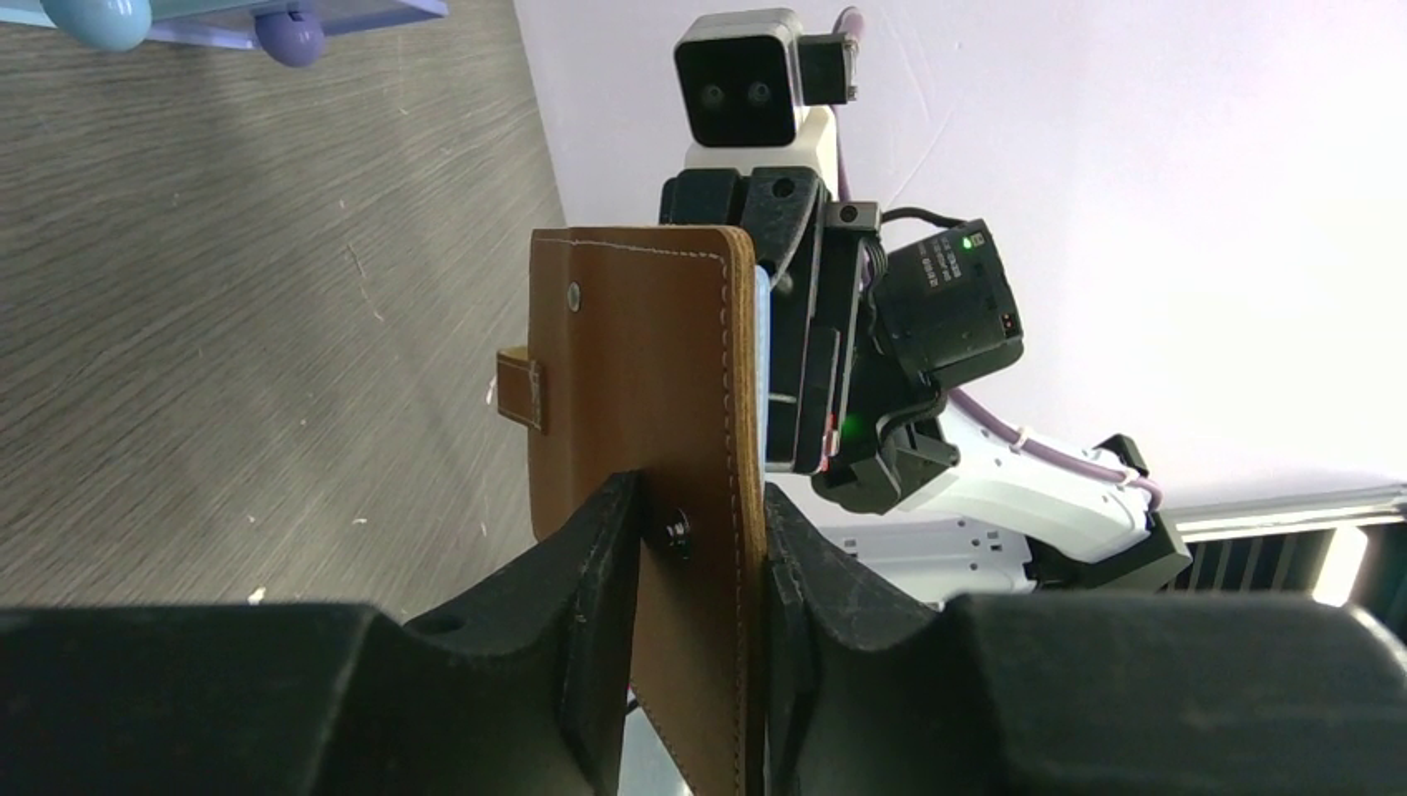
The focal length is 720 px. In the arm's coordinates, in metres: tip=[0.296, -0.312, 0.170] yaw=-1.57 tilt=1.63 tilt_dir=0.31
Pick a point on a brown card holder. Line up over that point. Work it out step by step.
Brown card holder: at (628, 385)
Where the gripper would land: (33, 593)
Error right in the image ≈ -0.026 m (measured parallel to the ground, though from here the point appears right of the landing spot)
Error up in the image ≈ 0.001 m
Image right, in the arm's axes = (cos(yaw), sin(yaw)) = (cos(-1.57), sin(-1.57)) = (0.001, -1.000)
Image up, in the arm's axes = (-sin(yaw), cos(yaw)) = (1.000, 0.001)
Move = error right × image right + error up × image up = -0.026 × (0.001, -1.000) + 0.001 × (1.000, 0.001) = (0.001, 0.026) m
Goal = tip + move = (0.296, -0.312) + (0.001, 0.026) = (0.297, -0.286) m
Distance to move = √(0.001² + 0.026²) = 0.026 m
Lined up to begin with (within 0.02 m)? 0.026 ≥ 0.02, so no
